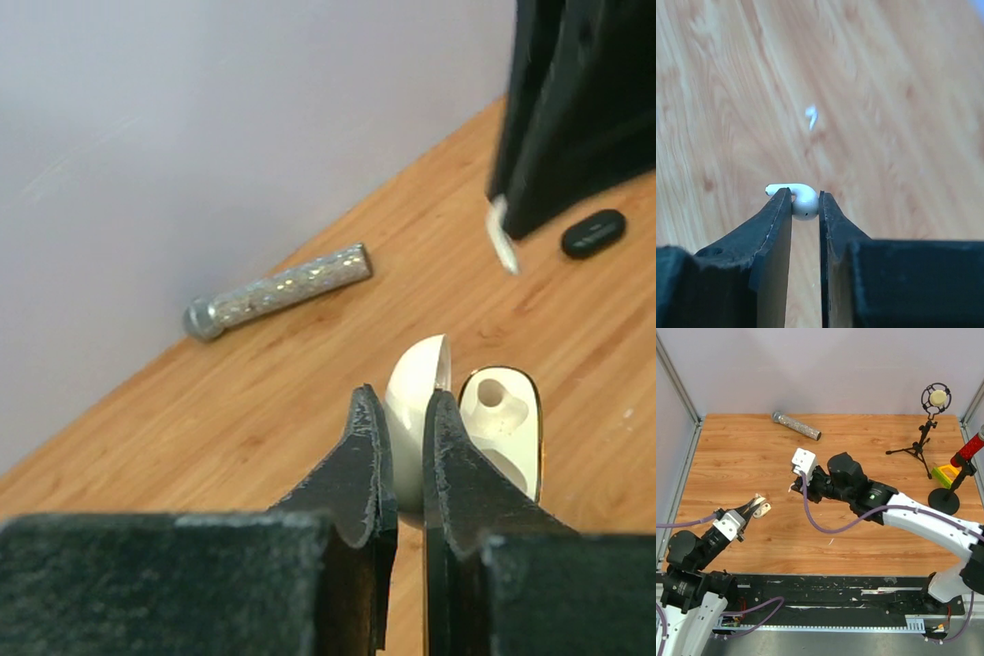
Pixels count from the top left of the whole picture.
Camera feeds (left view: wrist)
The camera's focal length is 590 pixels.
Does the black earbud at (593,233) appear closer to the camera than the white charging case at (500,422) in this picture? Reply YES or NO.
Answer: NO
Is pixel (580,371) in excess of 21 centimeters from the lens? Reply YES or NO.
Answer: YES
